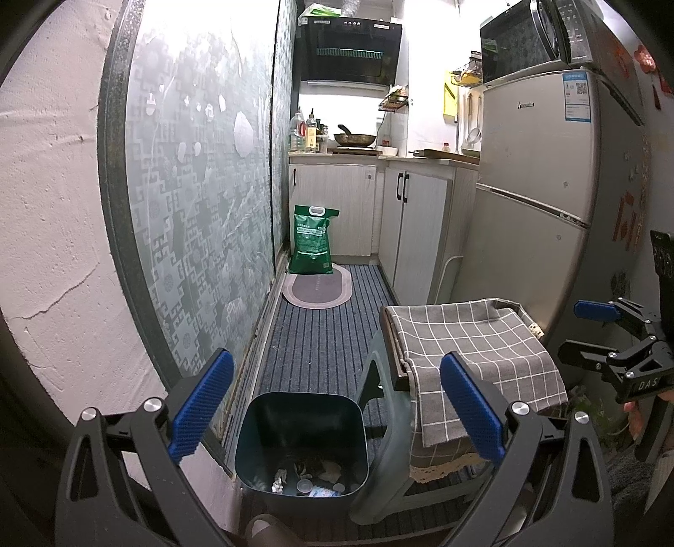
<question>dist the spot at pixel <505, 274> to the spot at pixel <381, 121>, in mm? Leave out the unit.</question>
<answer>1743</answer>
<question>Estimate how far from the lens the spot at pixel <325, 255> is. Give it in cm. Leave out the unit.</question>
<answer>159.9</answer>
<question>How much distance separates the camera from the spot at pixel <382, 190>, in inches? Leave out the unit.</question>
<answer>60.9</answer>
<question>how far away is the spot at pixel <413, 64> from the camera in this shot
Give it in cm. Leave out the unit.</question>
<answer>115.3</answer>
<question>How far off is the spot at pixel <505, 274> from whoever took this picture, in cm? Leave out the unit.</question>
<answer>52.0</answer>
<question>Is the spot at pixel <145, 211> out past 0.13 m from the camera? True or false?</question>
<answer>True.</answer>
